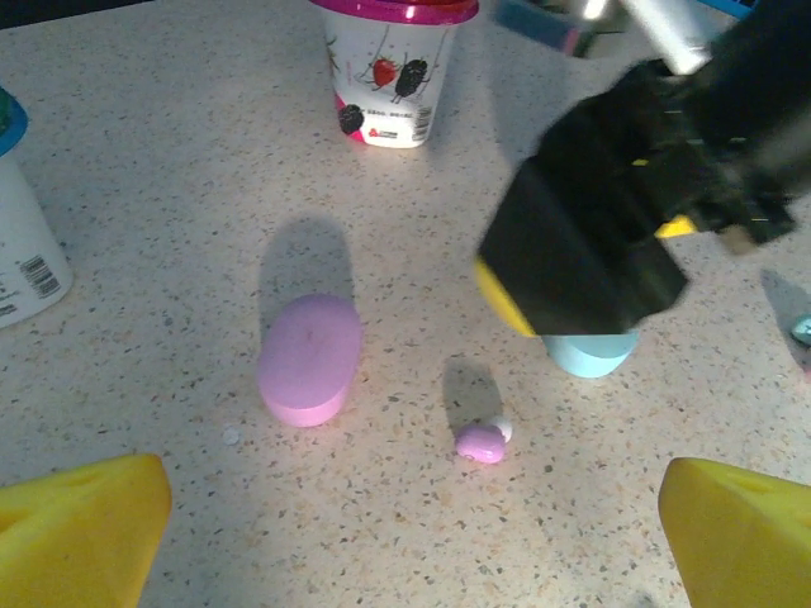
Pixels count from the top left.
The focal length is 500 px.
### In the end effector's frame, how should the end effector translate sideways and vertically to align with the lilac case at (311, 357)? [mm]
43 mm left and 42 mm down

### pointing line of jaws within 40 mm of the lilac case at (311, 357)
no

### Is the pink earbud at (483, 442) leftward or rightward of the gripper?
right

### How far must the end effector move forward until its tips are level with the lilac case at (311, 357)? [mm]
106 mm

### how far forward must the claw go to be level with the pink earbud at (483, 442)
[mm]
88 mm

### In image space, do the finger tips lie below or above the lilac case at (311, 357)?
below

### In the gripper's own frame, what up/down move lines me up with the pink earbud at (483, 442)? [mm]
71 mm down

